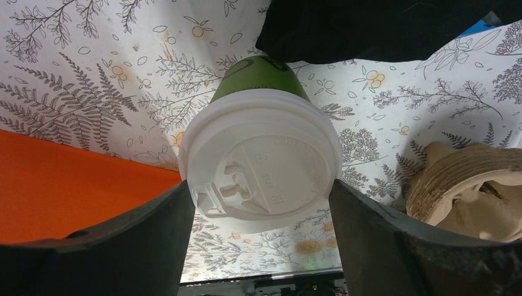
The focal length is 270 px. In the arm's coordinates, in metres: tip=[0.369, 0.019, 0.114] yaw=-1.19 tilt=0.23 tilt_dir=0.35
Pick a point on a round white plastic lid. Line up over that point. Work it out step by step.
Round white plastic lid: pixel (261, 155)
Going straight down, the gripper lands at: (262, 183)
Gap right in the image ≈ 0.000 m
Gap up in the image ≈ 0.024 m
Image right, in the arm's axes = (cos(yaw), sin(yaw)) = (cos(-1.19), sin(-1.19)) = (0.372, -0.928)
Image up, in the arm's axes = (-sin(yaw), cos(yaw)) = (0.928, 0.372)
Move = gap right × image right + gap up × image up = 0.000 × (0.372, -0.928) + 0.024 × (0.928, 0.372) = (0.022, 0.009) m
Target = tip + move = (0.369, 0.019) + (0.022, 0.009) = (0.391, 0.028) m
Length of the move = √(0.022² + 0.009²) = 0.024 m
Already lined up (within 0.02 m)? 0.024 ≥ 0.02, so no
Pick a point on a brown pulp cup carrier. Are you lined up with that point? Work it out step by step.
Brown pulp cup carrier: pixel (465, 200)
Going straight down, the gripper lands at: (262, 183)
Gap right in the image ≈ 0.214 m
Gap up in the image ≈ -0.108 m
Image right, in the arm's axes = (cos(yaw), sin(yaw)) = (cos(-1.19), sin(-1.19)) = (0.372, -0.928)
Image up, in the arm's axes = (-sin(yaw), cos(yaw)) = (0.928, 0.372)
Move = gap right × image right + gap up × image up = 0.214 × (0.372, -0.928) + (-0.108) × (0.928, 0.372) = (-0.021, -0.239) m
Target = tip + move = (0.369, 0.019) + (-0.021, -0.239) = (0.348, -0.220) m
Length of the move = √((-0.021)² + (-0.239)²) = 0.240 m
Lined up (within 0.02 m)? 0.240 ≥ 0.02, so no
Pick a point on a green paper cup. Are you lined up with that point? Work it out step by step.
Green paper cup: pixel (258, 72)
Going straight down, the gripper lands at: (262, 183)
Gap right in the image ≈ -0.003 m
Gap up in the image ≈ 0.042 m
Image right, in the arm's axes = (cos(yaw), sin(yaw)) = (cos(-1.19), sin(-1.19)) = (0.372, -0.928)
Image up, in the arm's axes = (-sin(yaw), cos(yaw)) = (0.928, 0.372)
Move = gap right × image right + gap up × image up = -0.003 × (0.372, -0.928) + 0.042 × (0.928, 0.372) = (0.038, 0.018) m
Target = tip + move = (0.369, 0.019) + (0.038, 0.018) = (0.407, 0.037) m
Length of the move = √(0.038² + 0.018²) = 0.042 m
Lined up (within 0.02 m)? 0.042 ≥ 0.02, so no
